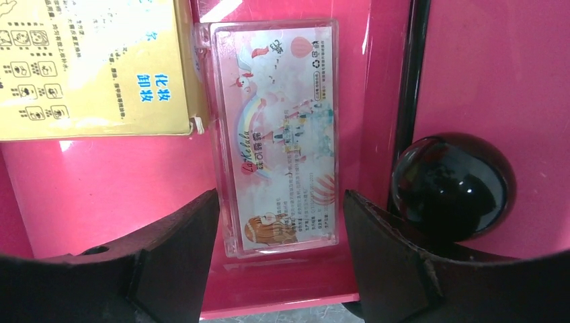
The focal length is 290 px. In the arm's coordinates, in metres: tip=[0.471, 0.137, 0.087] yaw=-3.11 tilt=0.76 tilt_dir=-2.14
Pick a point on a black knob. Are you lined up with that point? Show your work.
Black knob: at (454, 185)
Where the gripper would land if lowered vertically: (280, 195)
Offset right in the picture ≈ 0.018 m
Offset up in the picture ≈ 0.027 m
Picture right, in the arm's axes = (cos(yaw), sin(yaw)) = (cos(-3.11), sin(-3.11)) = (-1.000, -0.032)
Picture up, in the arm's axes = (-sin(yaw), cos(yaw)) = (0.032, -1.000)
Move = offset right · picture right + offset up · picture up = 0.018 · (-1.000, -0.032) + 0.027 · (0.032, -1.000) = (-0.017, -0.028) m
New position = tip + move = (0.471, 0.137) + (-0.017, -0.028) = (0.454, 0.109) m
Distance to move = √((-0.017)² + (-0.028)²) = 0.033 m
Lined up (within 0.02 m)? 0.033 ≥ 0.02, so no
